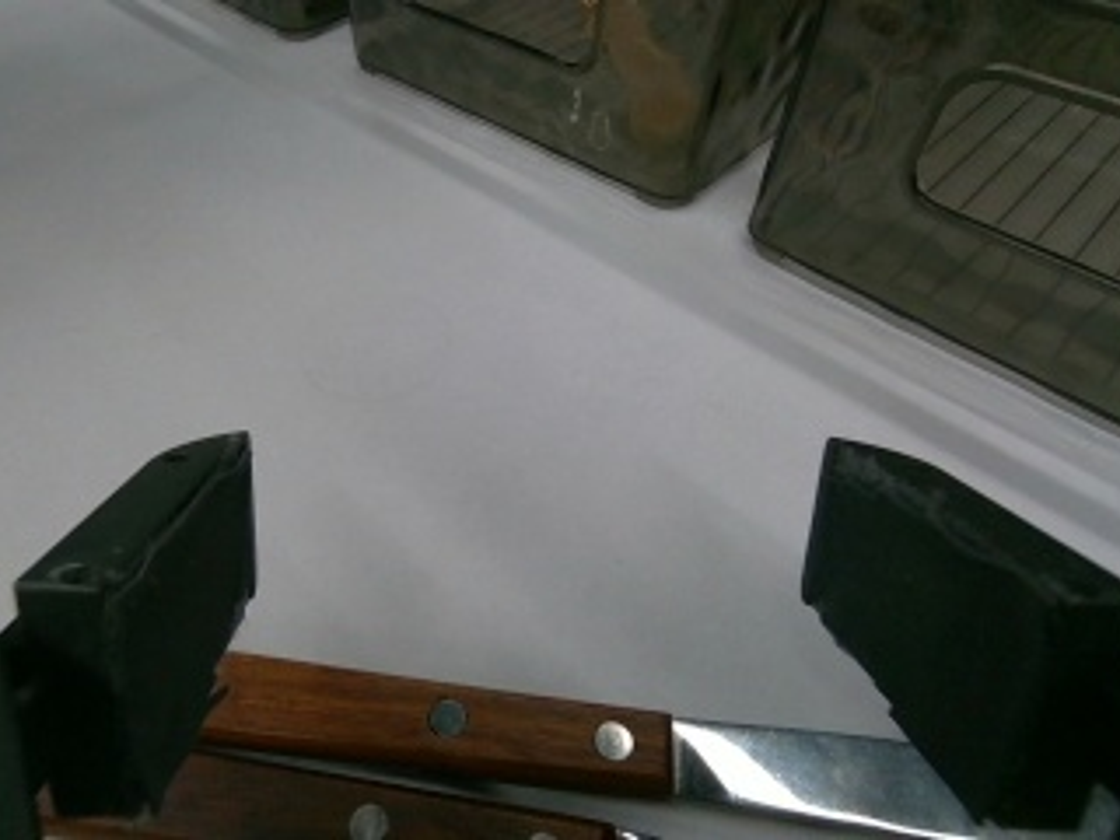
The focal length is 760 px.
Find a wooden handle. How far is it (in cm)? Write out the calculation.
Position in the image: (302, 708)
Edges: (226, 699), (671, 754)
Span in pixels = sqrt((671 - 226)**2 + (754 - 699)**2) = 448 px
Actual span ~ 7.3 cm
Distance from the camera = focal length * actual span / span in pixels = 760 * 7.3 / 448 = 12.4 cm
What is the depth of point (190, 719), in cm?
7.4
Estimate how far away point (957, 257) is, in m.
0.171
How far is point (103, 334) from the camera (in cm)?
20.2
